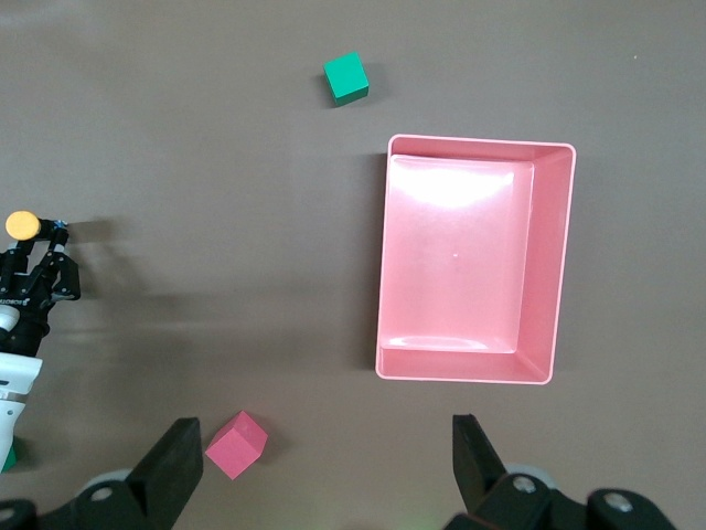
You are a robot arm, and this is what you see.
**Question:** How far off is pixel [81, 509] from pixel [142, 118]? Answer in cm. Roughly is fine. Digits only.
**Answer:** 64

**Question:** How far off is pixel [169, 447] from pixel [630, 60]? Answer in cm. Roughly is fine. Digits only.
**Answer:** 76

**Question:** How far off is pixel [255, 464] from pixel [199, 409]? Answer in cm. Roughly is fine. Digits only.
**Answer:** 13

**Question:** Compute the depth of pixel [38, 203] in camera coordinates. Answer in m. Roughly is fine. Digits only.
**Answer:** 0.64

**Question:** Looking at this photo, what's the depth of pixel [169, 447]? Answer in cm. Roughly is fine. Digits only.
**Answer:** 13

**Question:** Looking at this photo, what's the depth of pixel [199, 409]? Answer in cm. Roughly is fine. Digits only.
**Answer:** 68

